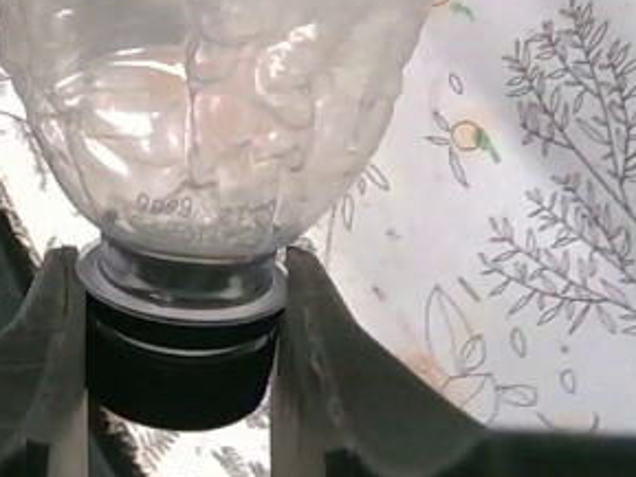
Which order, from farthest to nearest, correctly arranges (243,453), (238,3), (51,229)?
1. (51,229)
2. (243,453)
3. (238,3)

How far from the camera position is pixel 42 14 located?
102mm

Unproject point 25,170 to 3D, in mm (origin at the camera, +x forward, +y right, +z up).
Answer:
(343, -120, 28)

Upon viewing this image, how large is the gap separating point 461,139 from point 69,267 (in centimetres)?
14.2

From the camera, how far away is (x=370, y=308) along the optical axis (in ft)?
0.876

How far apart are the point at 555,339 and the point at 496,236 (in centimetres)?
3.0

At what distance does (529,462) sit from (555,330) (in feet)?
0.683

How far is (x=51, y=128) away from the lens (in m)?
0.108

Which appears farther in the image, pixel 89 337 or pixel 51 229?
pixel 51 229

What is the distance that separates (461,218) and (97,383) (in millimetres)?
167

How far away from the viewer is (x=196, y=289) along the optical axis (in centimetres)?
11.7

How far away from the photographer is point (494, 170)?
23.9 cm

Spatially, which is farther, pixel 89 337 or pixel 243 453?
pixel 243 453

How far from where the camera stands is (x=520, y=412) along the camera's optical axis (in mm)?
247

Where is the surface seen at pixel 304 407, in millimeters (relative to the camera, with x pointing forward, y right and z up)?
(83, -1, -16)

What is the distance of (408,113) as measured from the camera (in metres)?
0.250

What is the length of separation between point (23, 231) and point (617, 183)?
0.239 meters

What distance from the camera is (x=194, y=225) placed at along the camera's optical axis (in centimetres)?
10.9

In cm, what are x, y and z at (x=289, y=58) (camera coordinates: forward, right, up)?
(10.2, -0.4, 2.2)

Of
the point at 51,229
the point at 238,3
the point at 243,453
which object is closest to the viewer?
the point at 238,3

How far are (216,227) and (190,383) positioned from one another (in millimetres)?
24

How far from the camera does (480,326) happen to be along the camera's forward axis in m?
0.249
